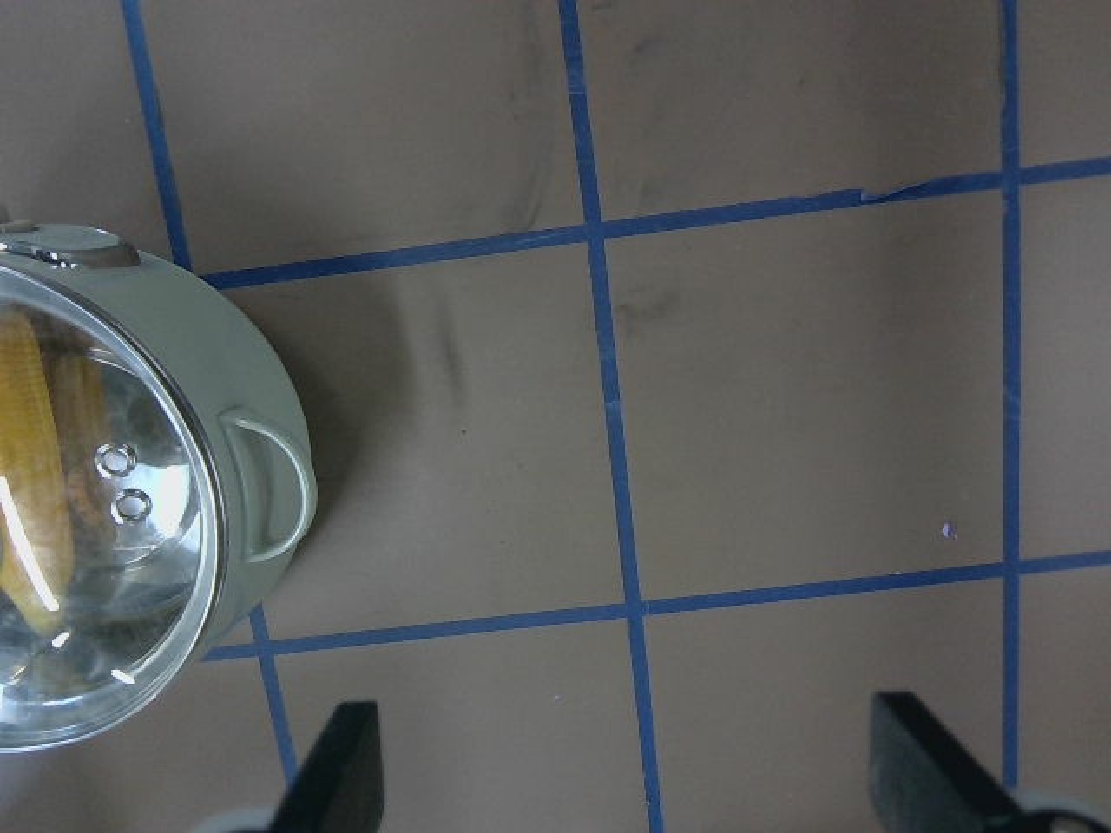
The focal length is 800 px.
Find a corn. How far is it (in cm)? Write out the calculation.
Pixel: (37, 571)
Edges: (37, 342), (37, 630)
Span in pixels = 630 − 342 = 288 px
Physical span ≈ 15.2 cm
Distance from the camera = focal length × physical span / span in pixels = 800 × 15.2 / 288 = 42.2 cm
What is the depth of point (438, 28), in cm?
44.4
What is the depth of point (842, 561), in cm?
50.6
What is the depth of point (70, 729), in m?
0.397
